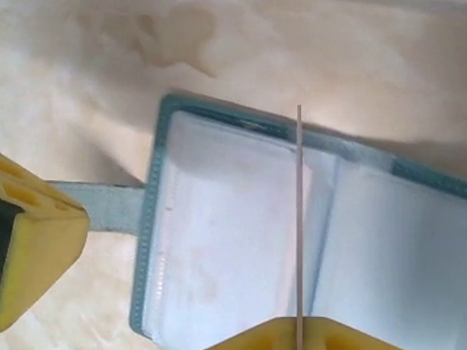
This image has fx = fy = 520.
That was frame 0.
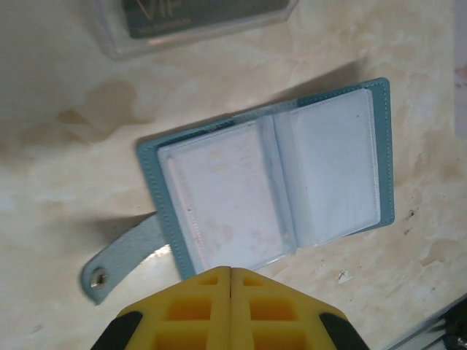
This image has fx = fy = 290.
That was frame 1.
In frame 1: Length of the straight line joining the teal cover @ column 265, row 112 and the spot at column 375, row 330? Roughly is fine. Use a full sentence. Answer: The segment joining the teal cover @ column 265, row 112 and the spot at column 375, row 330 has a length of 24 centimeters.
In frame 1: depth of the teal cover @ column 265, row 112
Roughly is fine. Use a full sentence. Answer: Seen from the camera, the teal cover @ column 265, row 112 lies at a depth of 17 centimeters.
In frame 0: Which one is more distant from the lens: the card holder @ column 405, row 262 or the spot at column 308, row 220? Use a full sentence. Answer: When the card holder @ column 405, row 262 and the spot at column 308, row 220 are compared by camera distance, the farther is the spot at column 308, row 220.
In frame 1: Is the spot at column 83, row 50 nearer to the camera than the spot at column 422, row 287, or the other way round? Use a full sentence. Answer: Between the spot at column 83, row 50 and the spot at column 422, row 287, the nearer to the camera turns out to be the spot at column 83, row 50.
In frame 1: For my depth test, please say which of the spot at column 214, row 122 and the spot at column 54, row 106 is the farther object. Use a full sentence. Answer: Of the spot at column 214, row 122 and the spot at column 54, row 106, the one with the larger depth is the spot at column 214, row 122.
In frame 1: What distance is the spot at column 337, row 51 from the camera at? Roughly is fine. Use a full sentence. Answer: The range from the camera to the spot at column 337, row 51 is 18 centimeters.
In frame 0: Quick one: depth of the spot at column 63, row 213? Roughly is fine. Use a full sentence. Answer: In camera coordinates, the spot at column 63, row 213 has a depth of 16 centimeters.
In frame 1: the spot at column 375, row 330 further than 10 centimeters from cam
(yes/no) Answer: Yes
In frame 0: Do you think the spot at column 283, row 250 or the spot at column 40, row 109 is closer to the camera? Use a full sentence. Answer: The spot at column 283, row 250 and the spot at column 40, row 109 differ in depth, and the closer of them is the spot at column 283, row 250.
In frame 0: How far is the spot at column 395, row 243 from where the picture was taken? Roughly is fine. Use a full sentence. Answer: In camera coordinates, the spot at column 395, row 243 has a depth of 15 centimeters.
